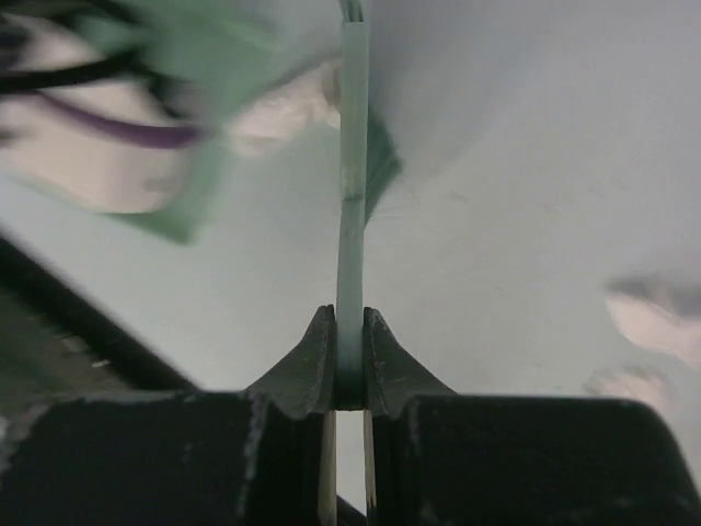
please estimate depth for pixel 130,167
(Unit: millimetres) It's roughly 279 millimetres from the lens.
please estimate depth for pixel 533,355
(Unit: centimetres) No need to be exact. Estimated at 31 centimetres.
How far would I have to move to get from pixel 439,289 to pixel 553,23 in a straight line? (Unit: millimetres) I'd say 171 millimetres.
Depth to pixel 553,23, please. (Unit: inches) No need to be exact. That's 9 inches.
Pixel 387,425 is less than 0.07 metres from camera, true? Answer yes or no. Yes.
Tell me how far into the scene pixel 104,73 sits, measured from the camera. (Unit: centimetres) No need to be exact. Close to 26 centimetres.
